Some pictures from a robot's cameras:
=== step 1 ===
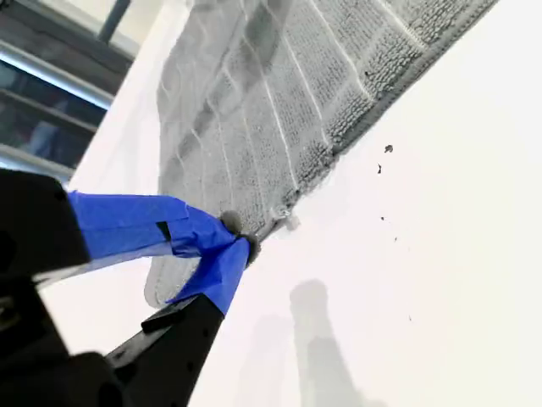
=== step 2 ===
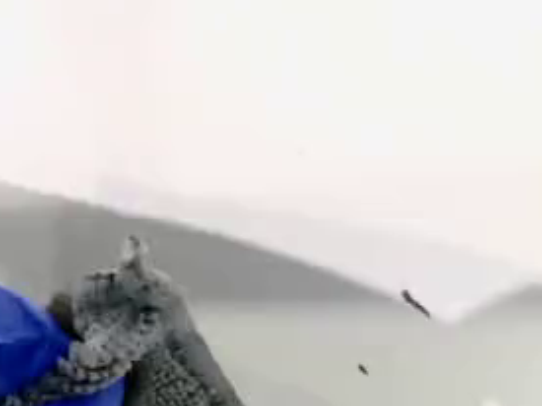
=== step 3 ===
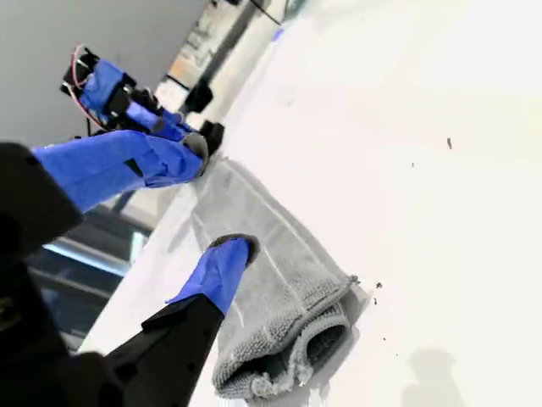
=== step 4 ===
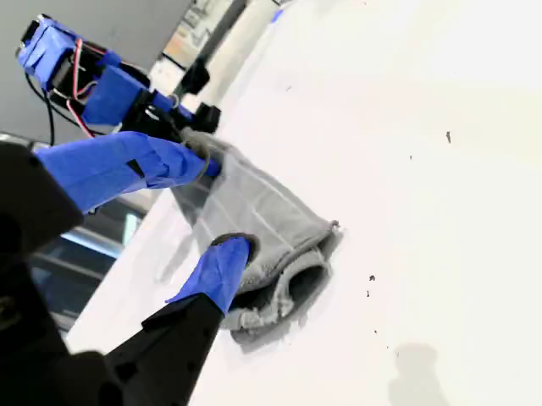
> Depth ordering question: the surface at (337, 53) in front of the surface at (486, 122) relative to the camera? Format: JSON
{"answer": false}
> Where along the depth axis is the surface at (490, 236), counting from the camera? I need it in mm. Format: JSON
{"answer_mm": 171}
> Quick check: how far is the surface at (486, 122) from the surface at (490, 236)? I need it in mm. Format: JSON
{"answer_mm": 67}
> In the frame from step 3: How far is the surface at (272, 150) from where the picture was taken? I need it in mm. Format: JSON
{"answer_mm": 441}
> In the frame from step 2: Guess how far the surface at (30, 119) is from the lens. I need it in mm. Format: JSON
{"answer_mm": 241}
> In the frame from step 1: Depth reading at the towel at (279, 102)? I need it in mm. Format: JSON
{"answer_mm": 218}
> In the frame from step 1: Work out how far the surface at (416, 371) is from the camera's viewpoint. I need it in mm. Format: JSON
{"answer_mm": 113}
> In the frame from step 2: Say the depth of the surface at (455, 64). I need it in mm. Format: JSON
{"answer_mm": 185}
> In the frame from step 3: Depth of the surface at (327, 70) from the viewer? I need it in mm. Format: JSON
{"answer_mm": 427}
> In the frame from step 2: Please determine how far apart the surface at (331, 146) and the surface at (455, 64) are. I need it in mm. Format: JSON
{"answer_mm": 31}
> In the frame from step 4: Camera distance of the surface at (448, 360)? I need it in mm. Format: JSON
{"answer_mm": 158}
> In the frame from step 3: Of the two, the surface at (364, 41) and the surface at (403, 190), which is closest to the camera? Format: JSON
{"answer": "surface at (403, 190)"}
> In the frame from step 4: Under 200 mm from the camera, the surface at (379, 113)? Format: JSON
{"answer": false}
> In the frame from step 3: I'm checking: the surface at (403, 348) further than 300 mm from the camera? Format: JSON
{"answer": false}
